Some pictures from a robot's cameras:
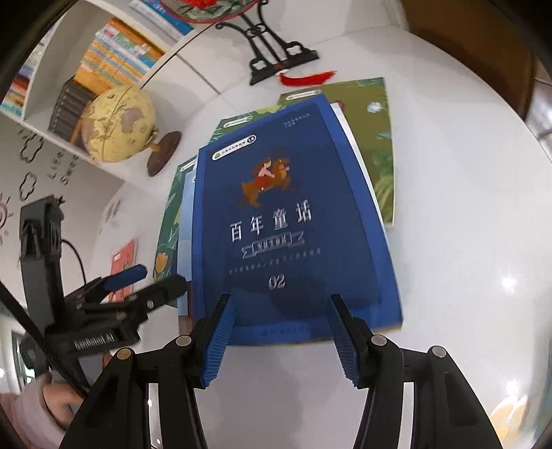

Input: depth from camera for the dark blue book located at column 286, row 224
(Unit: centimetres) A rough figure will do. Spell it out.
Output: sixteen centimetres
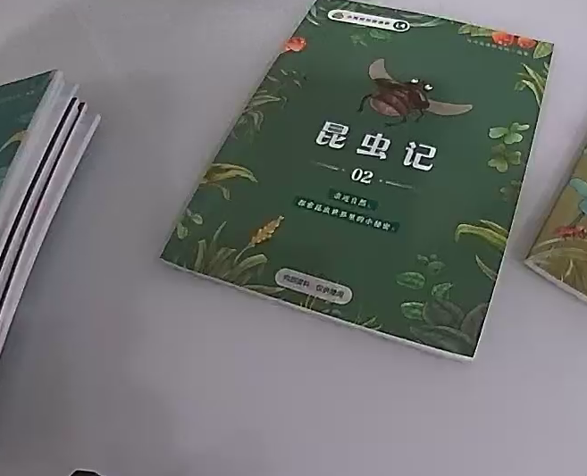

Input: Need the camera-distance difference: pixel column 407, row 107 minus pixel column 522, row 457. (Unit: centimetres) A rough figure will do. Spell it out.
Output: ten centimetres
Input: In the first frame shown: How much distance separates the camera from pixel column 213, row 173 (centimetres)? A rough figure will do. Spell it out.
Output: twenty-one centimetres
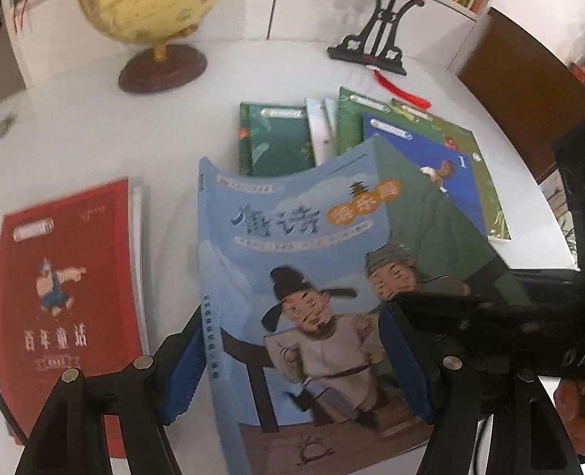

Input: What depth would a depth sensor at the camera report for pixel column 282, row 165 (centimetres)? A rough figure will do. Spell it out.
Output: twenty-six centimetres
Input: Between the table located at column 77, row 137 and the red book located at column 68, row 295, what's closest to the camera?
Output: the red book
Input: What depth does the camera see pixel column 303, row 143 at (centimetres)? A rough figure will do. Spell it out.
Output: twenty-eight centimetres
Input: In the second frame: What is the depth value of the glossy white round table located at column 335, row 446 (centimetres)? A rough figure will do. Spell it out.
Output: twenty-three centimetres
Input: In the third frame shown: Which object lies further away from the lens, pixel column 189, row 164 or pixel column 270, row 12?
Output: pixel column 270, row 12
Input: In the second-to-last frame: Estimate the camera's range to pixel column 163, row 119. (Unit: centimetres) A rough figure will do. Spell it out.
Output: thirty-four centimetres
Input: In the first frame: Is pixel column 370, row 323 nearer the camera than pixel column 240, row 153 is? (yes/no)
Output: yes
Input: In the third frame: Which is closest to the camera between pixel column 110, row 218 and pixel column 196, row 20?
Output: pixel column 110, row 218
